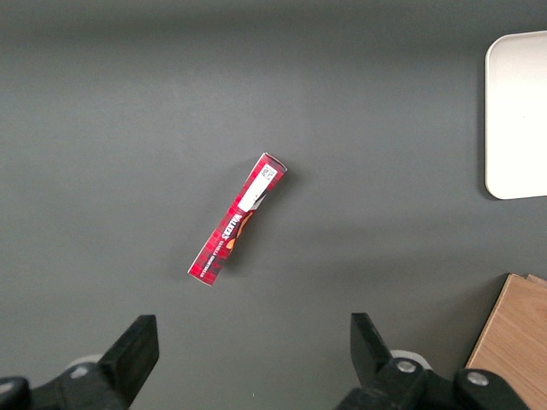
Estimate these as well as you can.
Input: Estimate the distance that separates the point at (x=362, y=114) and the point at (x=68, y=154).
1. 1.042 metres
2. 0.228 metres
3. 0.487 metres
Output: 3
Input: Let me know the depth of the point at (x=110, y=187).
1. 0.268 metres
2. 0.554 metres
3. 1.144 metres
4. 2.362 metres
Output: 2
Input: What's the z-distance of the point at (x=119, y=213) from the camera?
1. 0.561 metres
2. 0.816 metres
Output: 1
